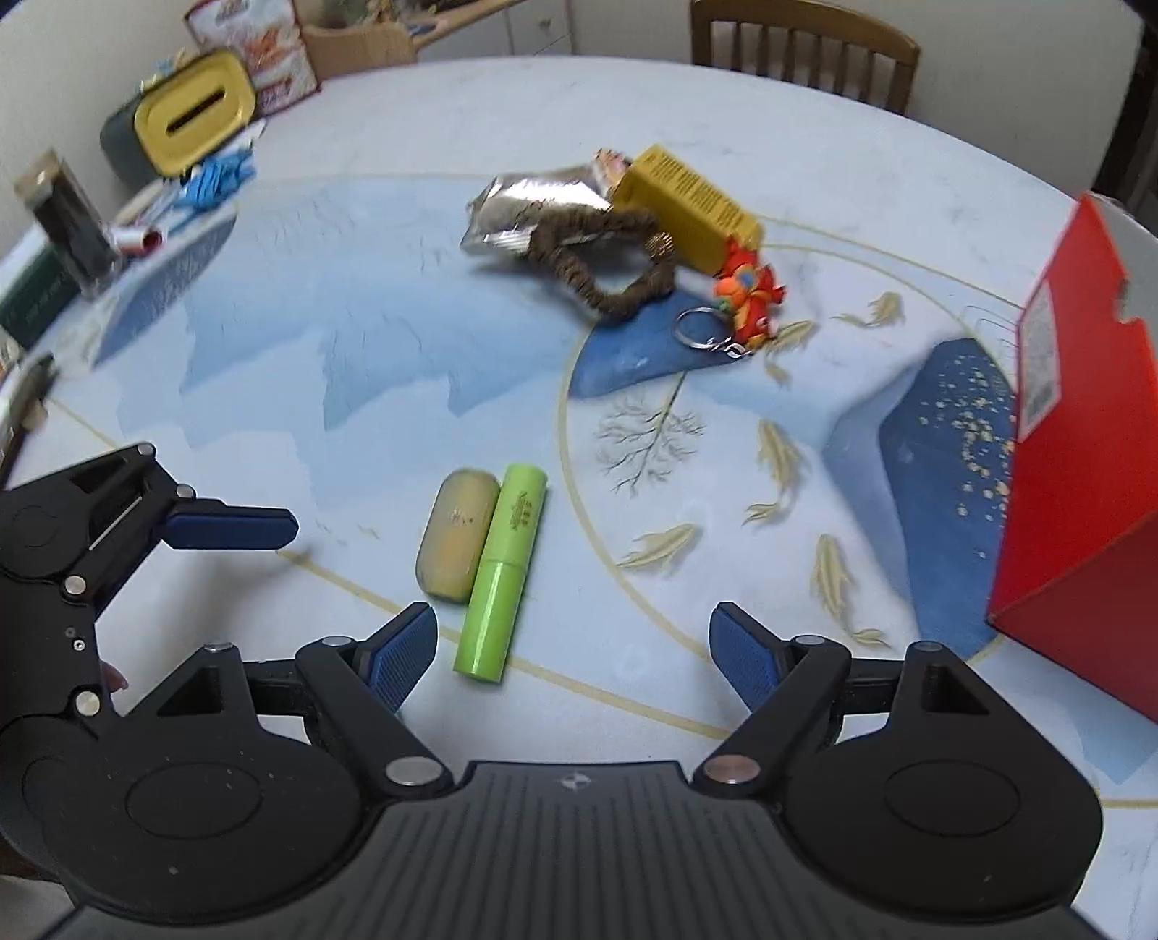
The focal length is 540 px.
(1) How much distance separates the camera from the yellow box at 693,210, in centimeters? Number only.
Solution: 24.0
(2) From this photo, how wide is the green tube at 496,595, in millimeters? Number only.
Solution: 17
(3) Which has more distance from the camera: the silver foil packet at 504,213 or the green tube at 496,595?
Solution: silver foil packet
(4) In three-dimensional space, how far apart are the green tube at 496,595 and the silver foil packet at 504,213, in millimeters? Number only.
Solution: 196
